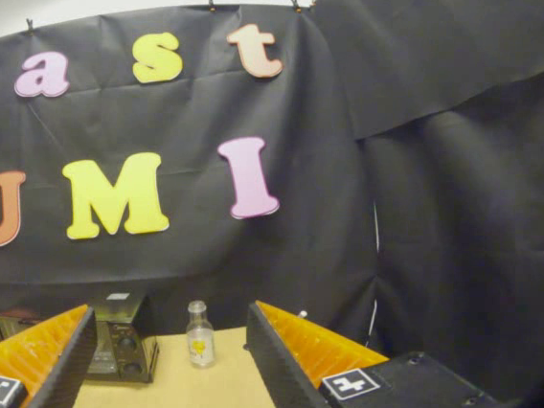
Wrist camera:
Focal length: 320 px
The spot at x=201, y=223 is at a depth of 1037 millimetres.
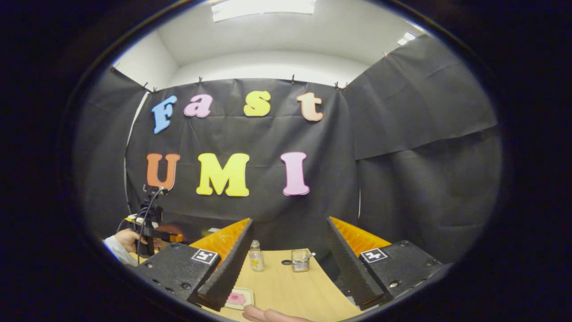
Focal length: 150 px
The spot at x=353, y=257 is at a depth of 66 millimetres.
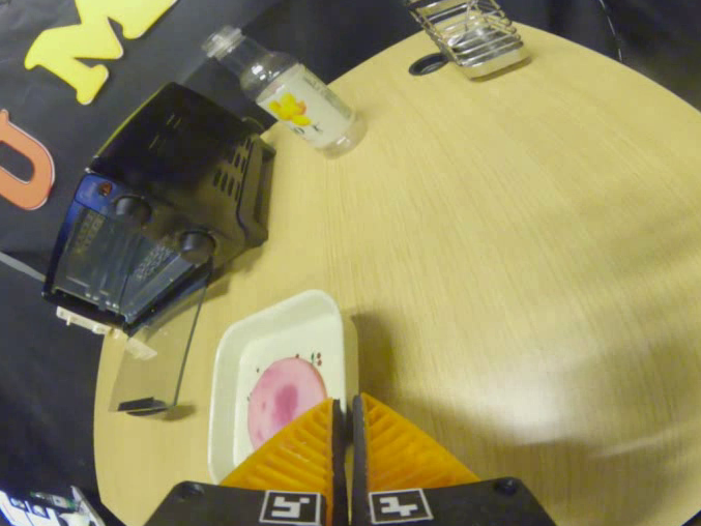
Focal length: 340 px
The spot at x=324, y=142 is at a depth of 326 millimetres.
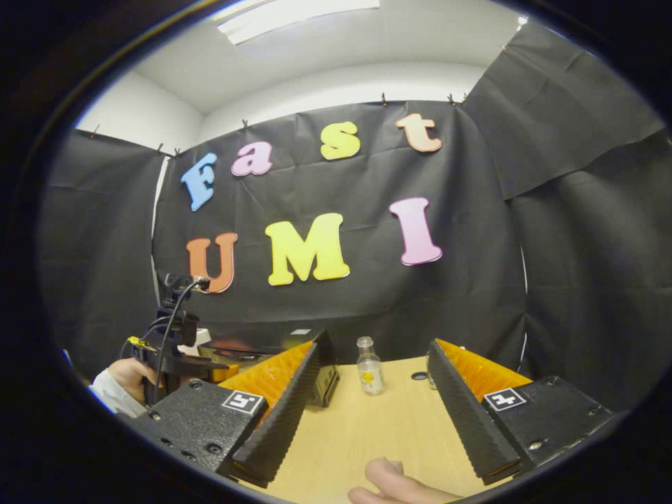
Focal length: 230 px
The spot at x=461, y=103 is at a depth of 895 millimetres.
